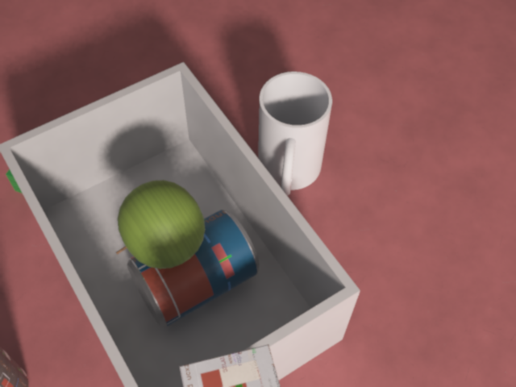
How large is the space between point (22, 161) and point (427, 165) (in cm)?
44.2

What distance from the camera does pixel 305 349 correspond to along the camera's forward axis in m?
0.590

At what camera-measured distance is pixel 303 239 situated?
579 millimetres

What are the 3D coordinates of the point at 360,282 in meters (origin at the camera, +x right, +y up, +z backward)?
(0.106, -0.092, -0.676)

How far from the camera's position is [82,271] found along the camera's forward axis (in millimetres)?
675

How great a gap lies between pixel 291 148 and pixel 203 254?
13.6 centimetres

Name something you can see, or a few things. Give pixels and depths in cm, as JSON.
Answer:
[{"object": "can", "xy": [198, 273], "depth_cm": 60.2}]

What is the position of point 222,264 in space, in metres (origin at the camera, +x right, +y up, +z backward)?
(-0.034, -0.067, -0.610)

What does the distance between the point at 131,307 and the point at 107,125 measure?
0.186m

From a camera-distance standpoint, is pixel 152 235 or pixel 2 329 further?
pixel 2 329

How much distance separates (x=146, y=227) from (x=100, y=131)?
6.76 inches

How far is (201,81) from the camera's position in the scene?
0.818 meters

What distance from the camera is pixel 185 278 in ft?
1.963

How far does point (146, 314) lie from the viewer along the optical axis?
651mm

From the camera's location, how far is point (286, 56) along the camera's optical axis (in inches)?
33.16

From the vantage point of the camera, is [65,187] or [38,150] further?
[65,187]

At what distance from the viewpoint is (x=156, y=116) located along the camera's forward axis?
70.1 centimetres

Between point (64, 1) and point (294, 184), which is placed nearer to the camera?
point (294, 184)
